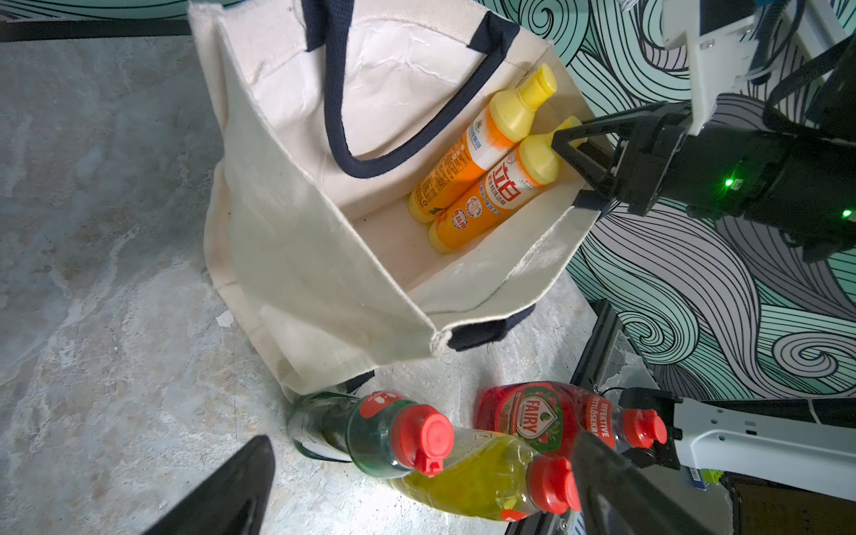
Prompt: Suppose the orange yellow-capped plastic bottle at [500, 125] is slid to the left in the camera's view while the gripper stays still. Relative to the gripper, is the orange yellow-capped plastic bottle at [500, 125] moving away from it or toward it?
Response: toward it

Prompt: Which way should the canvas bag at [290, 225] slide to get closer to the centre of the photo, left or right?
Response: right

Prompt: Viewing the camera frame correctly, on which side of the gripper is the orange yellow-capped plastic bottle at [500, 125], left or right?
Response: right

